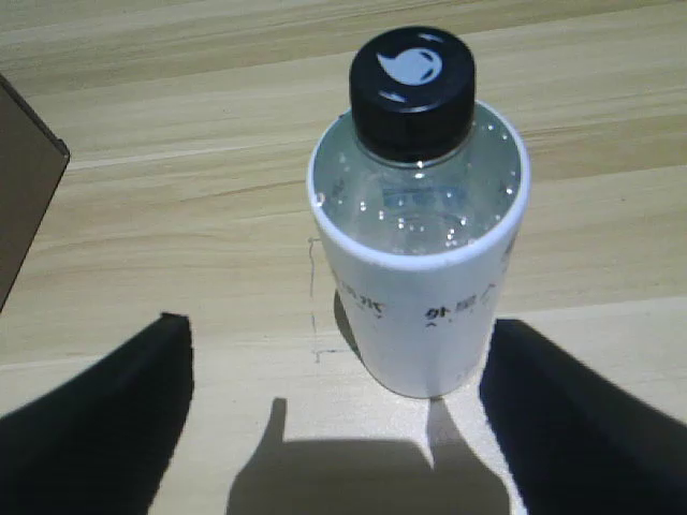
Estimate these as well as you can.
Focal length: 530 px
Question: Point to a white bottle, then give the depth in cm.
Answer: (x=419, y=269), 14.2 cm

